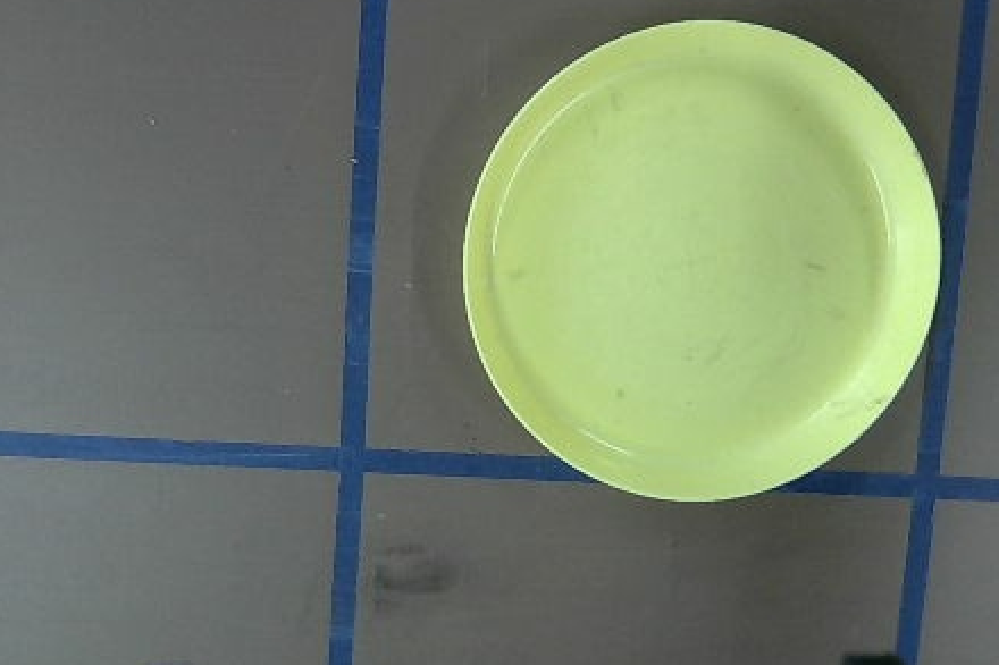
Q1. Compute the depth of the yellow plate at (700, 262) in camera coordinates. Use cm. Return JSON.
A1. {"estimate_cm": 41.9}

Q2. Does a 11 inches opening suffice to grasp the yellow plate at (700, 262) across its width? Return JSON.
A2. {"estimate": true}

